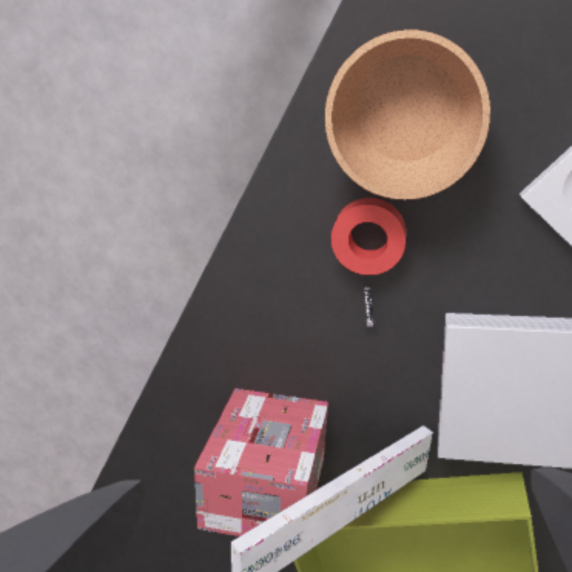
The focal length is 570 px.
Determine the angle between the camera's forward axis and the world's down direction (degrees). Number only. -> 28
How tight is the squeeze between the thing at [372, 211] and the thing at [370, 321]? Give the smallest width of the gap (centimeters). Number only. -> 1.7
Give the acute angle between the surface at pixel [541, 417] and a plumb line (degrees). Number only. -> 90
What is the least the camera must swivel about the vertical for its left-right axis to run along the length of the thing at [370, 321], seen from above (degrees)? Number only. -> 83
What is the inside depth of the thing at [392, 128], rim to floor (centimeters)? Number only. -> 4.5
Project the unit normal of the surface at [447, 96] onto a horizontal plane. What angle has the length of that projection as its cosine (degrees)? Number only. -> 90
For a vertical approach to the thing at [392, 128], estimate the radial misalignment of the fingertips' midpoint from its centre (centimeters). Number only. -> 3.9
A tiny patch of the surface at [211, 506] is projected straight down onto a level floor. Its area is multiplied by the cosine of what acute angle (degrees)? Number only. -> 0
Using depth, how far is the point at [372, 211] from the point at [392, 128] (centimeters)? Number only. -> 6.4
